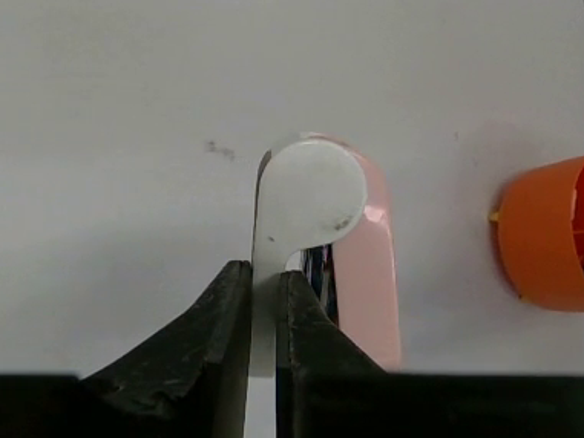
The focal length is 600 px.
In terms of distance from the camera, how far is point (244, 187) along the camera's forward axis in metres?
0.451

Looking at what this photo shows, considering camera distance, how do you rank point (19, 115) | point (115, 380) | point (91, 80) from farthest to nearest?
point (91, 80) > point (19, 115) > point (115, 380)

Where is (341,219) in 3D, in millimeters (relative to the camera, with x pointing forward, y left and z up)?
(141, -11, 0)

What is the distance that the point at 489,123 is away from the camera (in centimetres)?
62.5

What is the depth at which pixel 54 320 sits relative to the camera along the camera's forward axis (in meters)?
0.363

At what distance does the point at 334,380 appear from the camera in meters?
0.035

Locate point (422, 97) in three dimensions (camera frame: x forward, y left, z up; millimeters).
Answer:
(573, -124, 116)

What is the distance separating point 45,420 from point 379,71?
1.779 feet

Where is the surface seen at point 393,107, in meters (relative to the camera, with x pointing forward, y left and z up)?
(0.550, -0.092, 0.102)

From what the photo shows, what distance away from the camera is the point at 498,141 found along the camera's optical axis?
62.8cm

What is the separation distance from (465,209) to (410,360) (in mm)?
162

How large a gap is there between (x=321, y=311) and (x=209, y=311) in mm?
20

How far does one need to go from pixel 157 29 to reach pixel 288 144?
329 millimetres

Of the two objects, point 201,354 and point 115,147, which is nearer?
point 201,354

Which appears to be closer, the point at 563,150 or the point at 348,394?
the point at 348,394

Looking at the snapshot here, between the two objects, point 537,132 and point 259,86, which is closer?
point 259,86

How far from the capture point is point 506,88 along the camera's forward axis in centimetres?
64.9

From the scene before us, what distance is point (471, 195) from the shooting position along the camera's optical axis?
59.1 centimetres

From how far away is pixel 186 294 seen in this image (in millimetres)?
413

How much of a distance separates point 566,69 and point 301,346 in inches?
29.10

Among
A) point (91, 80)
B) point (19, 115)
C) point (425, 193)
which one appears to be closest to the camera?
point (19, 115)

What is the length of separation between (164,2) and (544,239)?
0.378 meters

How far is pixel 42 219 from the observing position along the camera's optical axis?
0.368m
